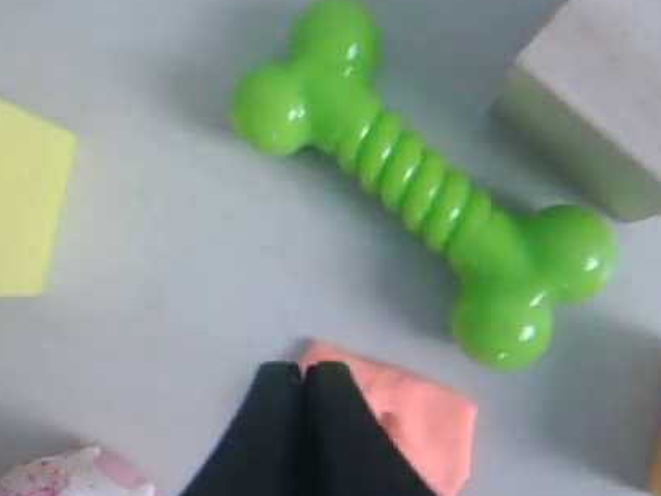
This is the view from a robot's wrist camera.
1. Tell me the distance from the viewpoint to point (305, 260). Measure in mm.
283
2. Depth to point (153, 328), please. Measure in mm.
286
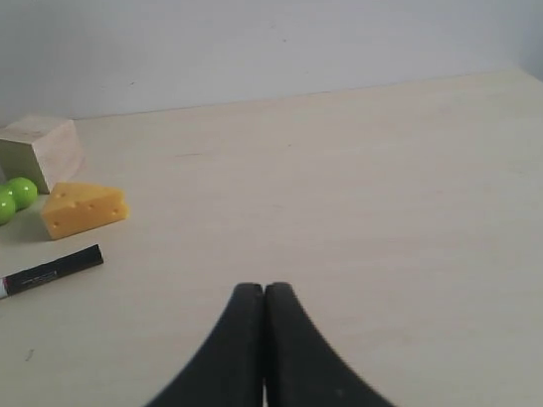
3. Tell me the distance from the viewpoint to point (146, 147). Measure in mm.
586
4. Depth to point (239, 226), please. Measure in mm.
443
